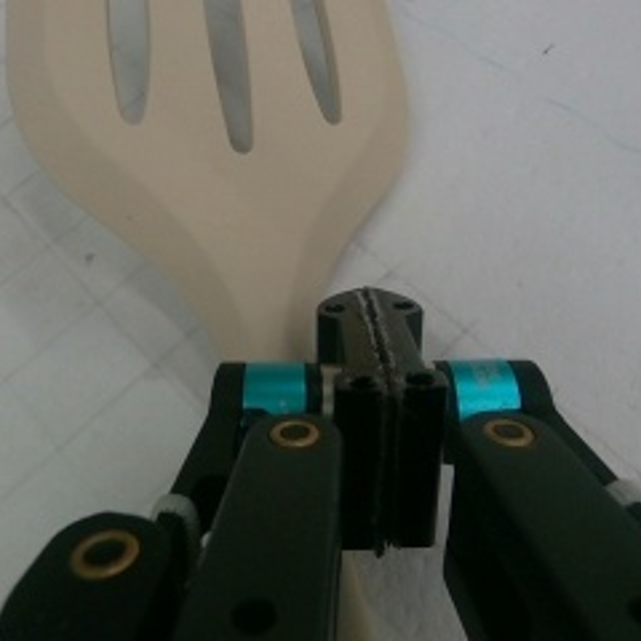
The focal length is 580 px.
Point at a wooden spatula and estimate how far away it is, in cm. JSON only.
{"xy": [244, 220], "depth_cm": 9.5}
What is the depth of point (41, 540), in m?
0.103
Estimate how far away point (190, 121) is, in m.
0.094
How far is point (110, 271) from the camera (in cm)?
12.5
